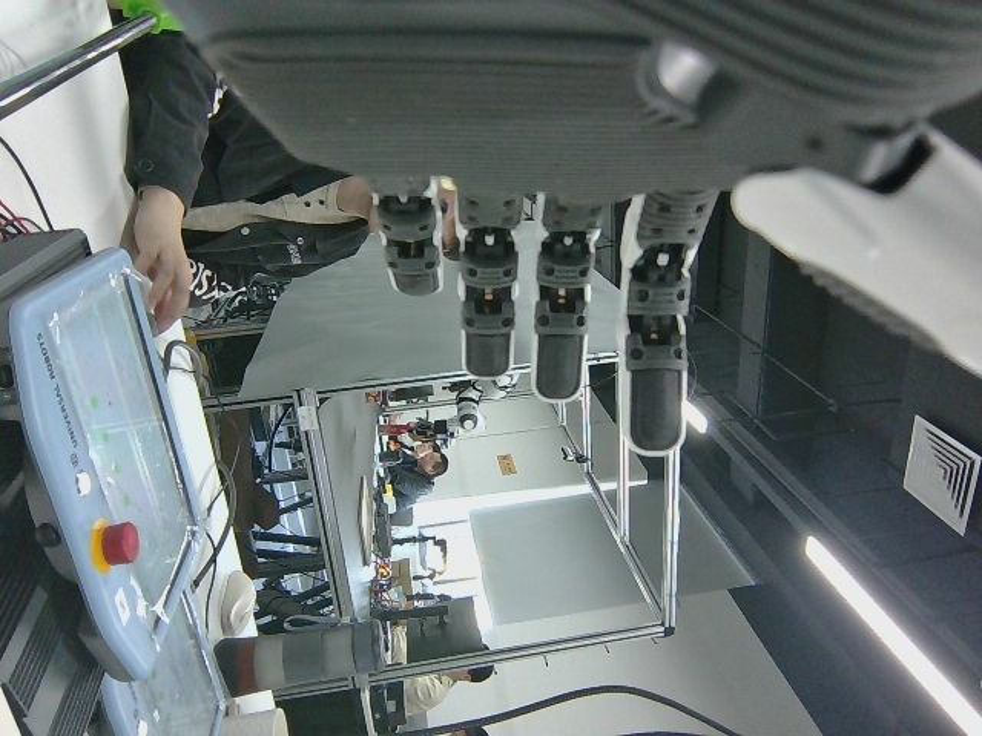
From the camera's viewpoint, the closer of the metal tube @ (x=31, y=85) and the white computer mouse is the metal tube.
